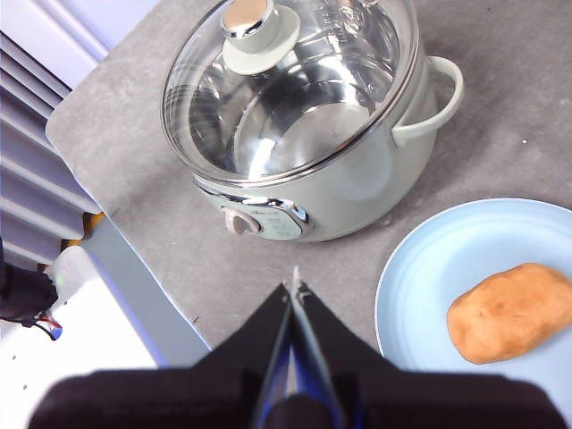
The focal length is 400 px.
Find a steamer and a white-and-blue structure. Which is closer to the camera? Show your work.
Steamer: at (357, 180), depth ≈ 32.6 cm
White-and-blue structure: at (97, 295), depth ≈ 53.8 cm
Compare the depths: 32.6 < 53.8
Closer to the camera: steamer
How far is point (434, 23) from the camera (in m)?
0.490
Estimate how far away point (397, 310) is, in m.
0.350
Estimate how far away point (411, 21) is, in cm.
32.2
